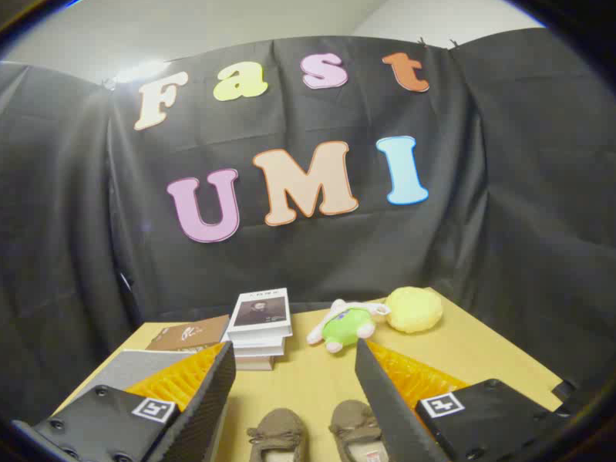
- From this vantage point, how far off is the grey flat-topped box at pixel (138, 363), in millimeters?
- 327 millimeters
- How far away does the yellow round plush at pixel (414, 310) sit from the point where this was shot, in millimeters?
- 539 millimeters
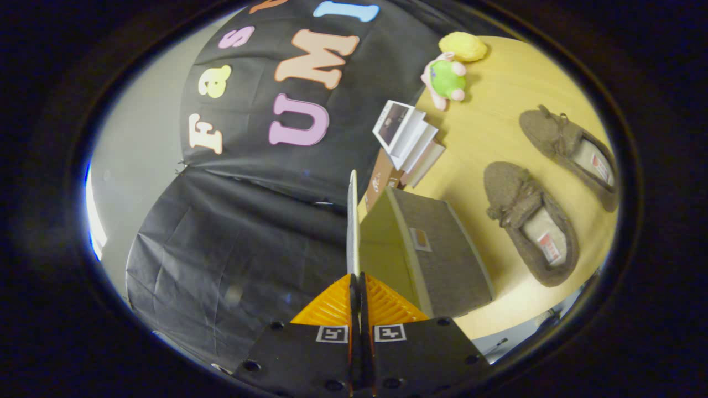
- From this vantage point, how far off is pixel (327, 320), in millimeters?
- 77 millimeters
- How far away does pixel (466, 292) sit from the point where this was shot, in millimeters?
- 170 millimeters
